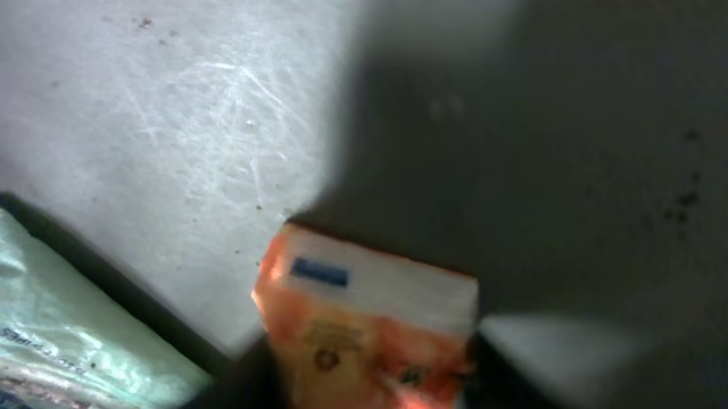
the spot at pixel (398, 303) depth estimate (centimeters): 8
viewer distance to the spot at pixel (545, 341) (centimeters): 10
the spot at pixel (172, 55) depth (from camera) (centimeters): 7
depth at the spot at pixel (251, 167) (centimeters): 8
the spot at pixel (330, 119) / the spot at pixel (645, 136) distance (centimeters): 6
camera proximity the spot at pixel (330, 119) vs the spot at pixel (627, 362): spot at pixel (330, 119)
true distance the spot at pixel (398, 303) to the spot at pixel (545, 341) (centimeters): 5
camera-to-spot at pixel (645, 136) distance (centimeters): 7
